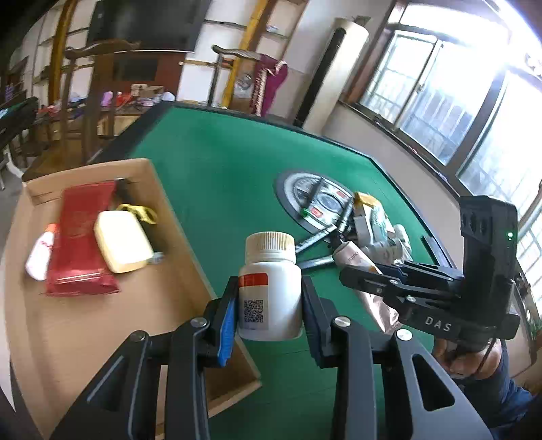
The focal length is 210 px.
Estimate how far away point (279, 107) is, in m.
2.067
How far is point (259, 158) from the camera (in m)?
0.439
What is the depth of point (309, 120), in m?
1.837
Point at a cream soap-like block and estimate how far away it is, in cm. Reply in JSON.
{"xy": [122, 235], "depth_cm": 16.4}
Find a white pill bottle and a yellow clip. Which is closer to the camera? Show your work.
White pill bottle: pixel (270, 291), depth ~ 9.2 cm
Yellow clip: pixel (142, 212), depth ~ 20.6 cm
Comparison: 9.2 < 20.6
Closer to the camera: white pill bottle
